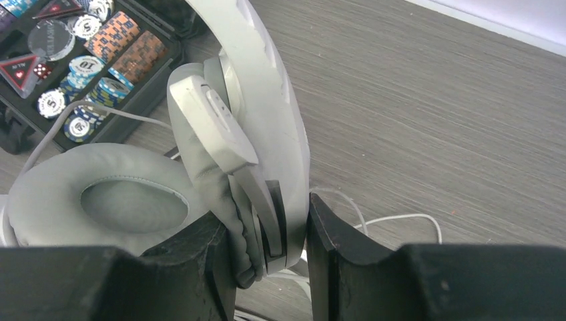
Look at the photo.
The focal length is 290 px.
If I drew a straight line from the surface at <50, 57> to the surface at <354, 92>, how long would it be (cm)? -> As the crow flies, the surface at <50, 57> to the surface at <354, 92> is 42 cm.
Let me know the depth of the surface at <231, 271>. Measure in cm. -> The image puts the surface at <231, 271> at a depth of 11 cm.
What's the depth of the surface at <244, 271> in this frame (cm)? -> The z-distance from the camera to the surface at <244, 271> is 11 cm.
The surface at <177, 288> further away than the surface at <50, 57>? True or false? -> false
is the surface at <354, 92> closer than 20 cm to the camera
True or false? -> false
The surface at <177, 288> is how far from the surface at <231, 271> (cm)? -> The direct distance between the surface at <231, 271> and the surface at <177, 288> works out to 6 cm.
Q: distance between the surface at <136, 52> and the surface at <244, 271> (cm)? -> Measured point to point, the surface at <136, 52> and the surface at <244, 271> are 36 cm apart.
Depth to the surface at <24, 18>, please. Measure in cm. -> The camera sees the surface at <24, 18> at a depth of 40 cm.
